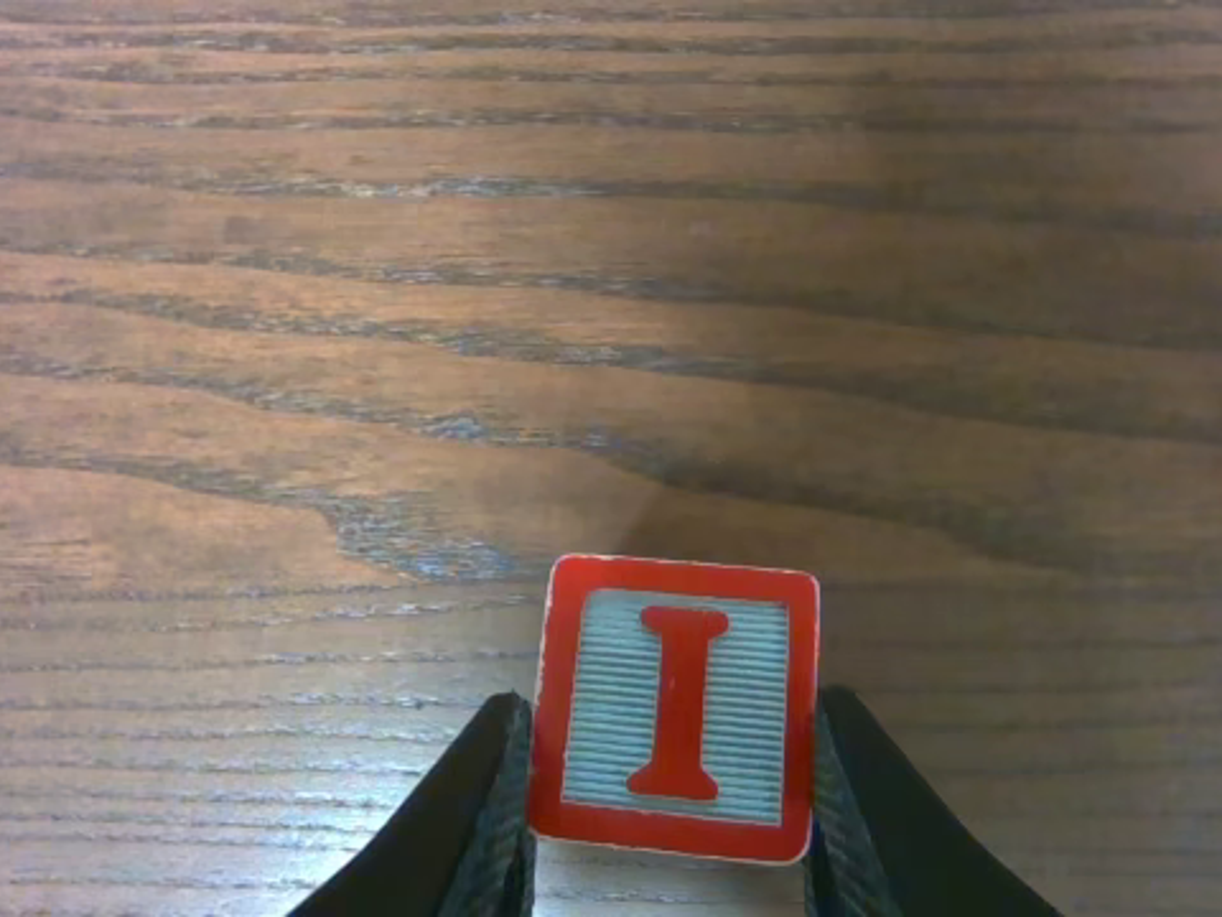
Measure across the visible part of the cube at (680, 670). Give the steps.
True span ≈ 2.9 cm
Endpoints: (665, 849), (689, 565)
Span in the image = √((689 - 665)² + (849 - 565)²) = 285 px
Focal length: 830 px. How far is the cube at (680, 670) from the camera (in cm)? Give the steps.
Distance = focal length × true span / span in the image = 830 × 2.9 / 285 = 8.4 cm
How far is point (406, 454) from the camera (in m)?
0.127
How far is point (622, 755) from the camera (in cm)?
8.7
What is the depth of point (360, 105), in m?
0.138
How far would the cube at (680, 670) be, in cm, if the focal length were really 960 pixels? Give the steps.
Distance = focal length × true span / span in the image = 960 × 2.9 / 285 = 9.8 cm
